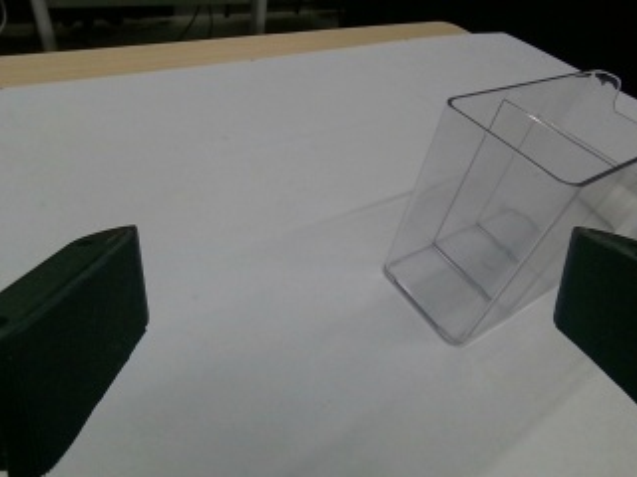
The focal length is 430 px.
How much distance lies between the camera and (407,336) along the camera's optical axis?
210 mm

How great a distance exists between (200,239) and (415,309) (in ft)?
0.389

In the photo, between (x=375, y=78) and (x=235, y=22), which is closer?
(x=375, y=78)

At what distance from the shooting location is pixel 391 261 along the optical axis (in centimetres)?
22.9

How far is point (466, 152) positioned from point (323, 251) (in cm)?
10.0

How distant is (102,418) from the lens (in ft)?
0.529

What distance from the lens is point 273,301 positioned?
211mm

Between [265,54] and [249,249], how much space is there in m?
0.284

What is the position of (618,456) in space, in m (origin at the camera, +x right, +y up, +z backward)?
(0.131, -0.095, -0.185)

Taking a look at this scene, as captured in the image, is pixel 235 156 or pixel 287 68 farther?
pixel 287 68

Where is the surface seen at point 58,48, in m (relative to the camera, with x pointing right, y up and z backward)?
(-0.895, 0.656, -1.488)

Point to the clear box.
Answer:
(522,205)

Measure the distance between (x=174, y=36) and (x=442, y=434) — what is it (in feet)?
6.135

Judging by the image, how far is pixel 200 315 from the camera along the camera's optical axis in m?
0.199

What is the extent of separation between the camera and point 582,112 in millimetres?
227

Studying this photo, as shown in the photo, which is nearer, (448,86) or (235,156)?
(235,156)

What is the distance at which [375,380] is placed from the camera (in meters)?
0.191

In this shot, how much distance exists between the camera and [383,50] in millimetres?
458
